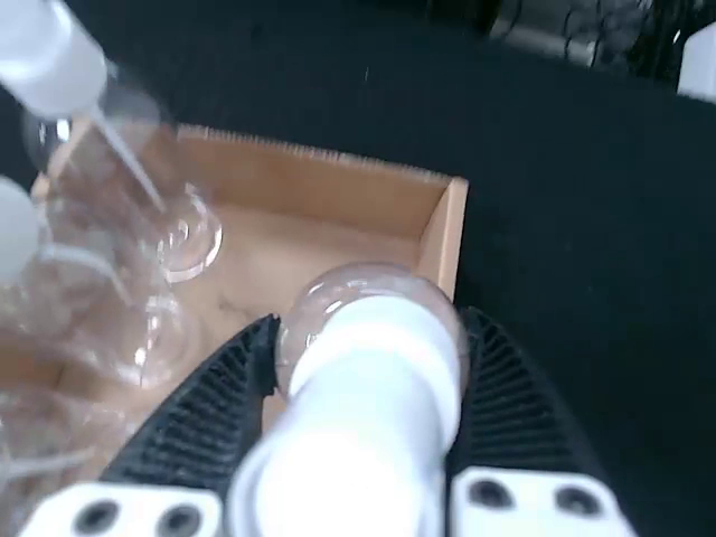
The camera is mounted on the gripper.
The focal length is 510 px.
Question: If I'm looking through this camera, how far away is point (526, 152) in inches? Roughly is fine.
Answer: I'd estimate 10 inches.

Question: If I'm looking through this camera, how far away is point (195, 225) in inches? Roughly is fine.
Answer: I'd estimate 9 inches.

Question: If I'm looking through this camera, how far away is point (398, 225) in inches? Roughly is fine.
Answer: I'd estimate 9 inches.

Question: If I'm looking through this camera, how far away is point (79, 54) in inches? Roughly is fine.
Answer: I'd estimate 5 inches.

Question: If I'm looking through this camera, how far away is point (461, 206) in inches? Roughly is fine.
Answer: I'd estimate 7 inches.

